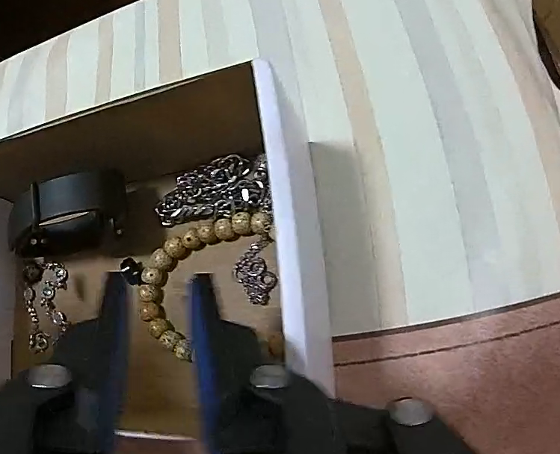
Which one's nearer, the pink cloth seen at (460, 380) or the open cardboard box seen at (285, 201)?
open cardboard box
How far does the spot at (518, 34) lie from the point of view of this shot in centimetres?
20.2
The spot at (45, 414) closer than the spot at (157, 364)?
Yep
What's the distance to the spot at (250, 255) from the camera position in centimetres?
20.4
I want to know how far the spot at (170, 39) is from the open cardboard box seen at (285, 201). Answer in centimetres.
16.7
